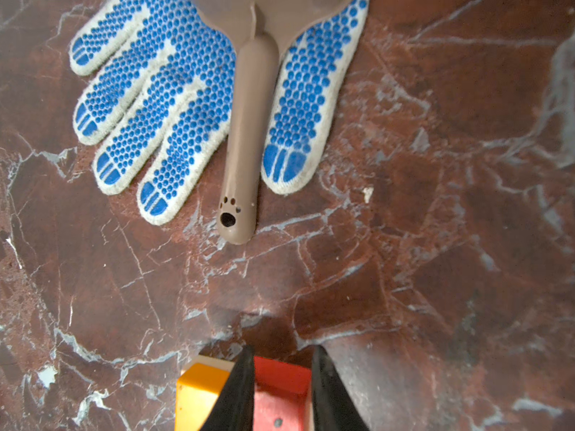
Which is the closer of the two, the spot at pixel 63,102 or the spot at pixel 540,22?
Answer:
the spot at pixel 540,22
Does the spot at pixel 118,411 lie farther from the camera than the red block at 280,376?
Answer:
yes
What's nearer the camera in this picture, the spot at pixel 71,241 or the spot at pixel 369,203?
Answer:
the spot at pixel 369,203
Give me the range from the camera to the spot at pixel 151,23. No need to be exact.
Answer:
roughly 0.13 m
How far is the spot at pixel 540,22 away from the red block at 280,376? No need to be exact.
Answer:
roughly 0.16 m
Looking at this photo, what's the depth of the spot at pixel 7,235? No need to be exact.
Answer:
roughly 0.18 m
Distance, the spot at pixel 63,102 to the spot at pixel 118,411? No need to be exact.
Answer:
roughly 0.20 m
